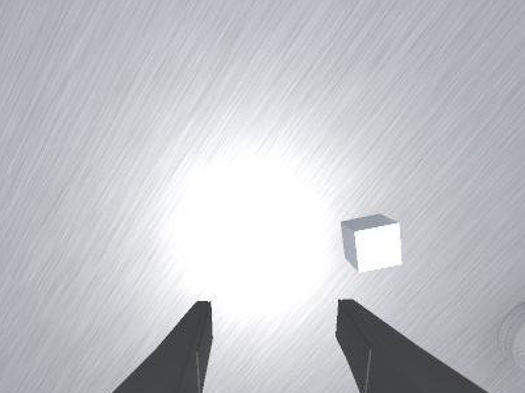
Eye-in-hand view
Pointing the TCP at the point at (111, 356) means moving it in the image down.
Pointing the TCP at the point at (233, 0) means moving it in the image up.
Looking down the gripper's axis, the fingertips are behind the cube by 11.1 centimeters.
Seen from the wrist camera, the cube is offset from the fingertips by 8.4 centimeters to the right.
Relative to the end effector, the point at (233, 0) falls on the left.
To bring the tool in line with the point at (111, 356), nudge it left.
In the gripper's forward direction, the gap from the tips to the point at (111, 356) measures 14.5 centimeters.
The approach depth from the fingertips to the point at (233, 0) is about 14.1 centimeters.
